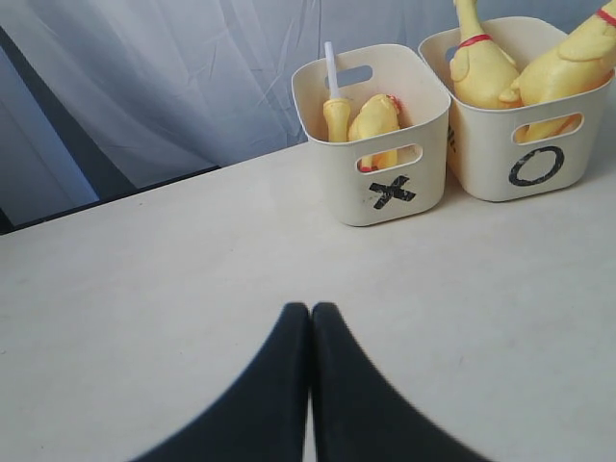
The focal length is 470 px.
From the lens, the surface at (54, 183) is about 45.7in away.
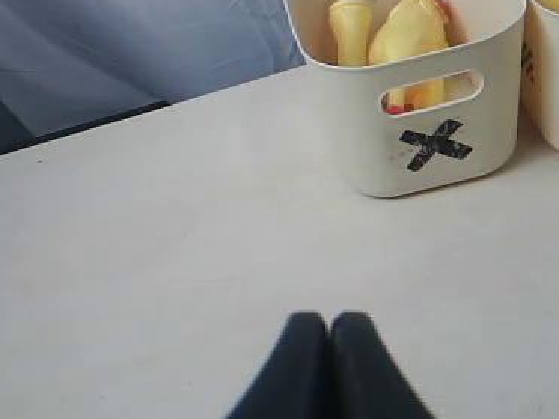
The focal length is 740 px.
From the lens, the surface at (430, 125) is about 22.4in away.
